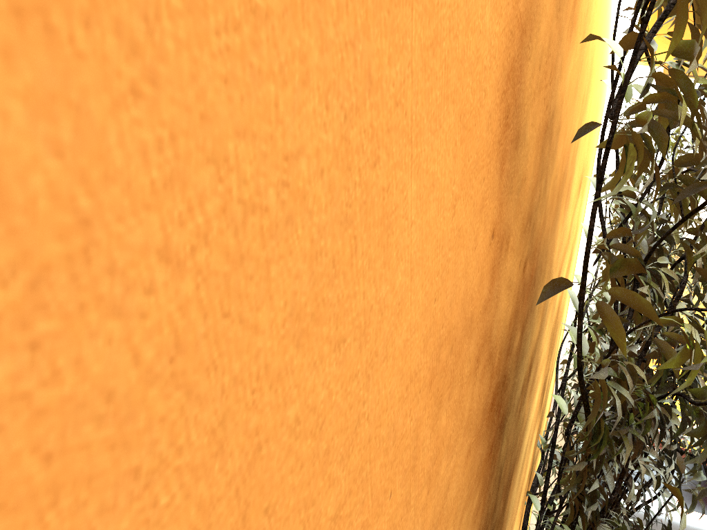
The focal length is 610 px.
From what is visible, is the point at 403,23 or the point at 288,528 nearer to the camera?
the point at 288,528

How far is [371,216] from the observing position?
366 millimetres

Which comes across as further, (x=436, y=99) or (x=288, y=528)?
(x=436, y=99)

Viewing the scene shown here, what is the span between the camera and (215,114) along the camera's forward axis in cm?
21

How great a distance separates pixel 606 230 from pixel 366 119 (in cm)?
99

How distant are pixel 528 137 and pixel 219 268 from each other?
0.76 meters

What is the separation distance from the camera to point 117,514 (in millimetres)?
200

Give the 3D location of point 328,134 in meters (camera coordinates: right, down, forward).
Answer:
(-0.01, -0.06, 0.30)

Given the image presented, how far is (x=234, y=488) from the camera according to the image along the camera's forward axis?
27 centimetres

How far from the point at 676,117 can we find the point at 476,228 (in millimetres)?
316

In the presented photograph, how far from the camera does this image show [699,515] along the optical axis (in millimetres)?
3470

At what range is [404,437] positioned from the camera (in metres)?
0.52

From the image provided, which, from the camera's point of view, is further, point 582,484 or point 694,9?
point 694,9

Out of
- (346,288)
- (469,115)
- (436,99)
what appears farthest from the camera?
(469,115)

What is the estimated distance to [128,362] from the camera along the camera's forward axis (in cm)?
19

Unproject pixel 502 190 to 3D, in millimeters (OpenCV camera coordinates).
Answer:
(187, -94, 769)

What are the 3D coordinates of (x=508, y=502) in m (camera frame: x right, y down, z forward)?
(0.43, 0.65, 1.68)

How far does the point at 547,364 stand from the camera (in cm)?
234

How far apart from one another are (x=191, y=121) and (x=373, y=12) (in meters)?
0.16

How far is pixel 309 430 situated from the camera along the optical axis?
333mm

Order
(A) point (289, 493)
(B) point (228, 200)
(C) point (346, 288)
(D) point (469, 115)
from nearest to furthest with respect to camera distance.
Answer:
(B) point (228, 200)
(A) point (289, 493)
(C) point (346, 288)
(D) point (469, 115)

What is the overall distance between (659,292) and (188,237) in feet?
3.72

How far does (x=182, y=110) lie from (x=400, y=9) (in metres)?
0.20
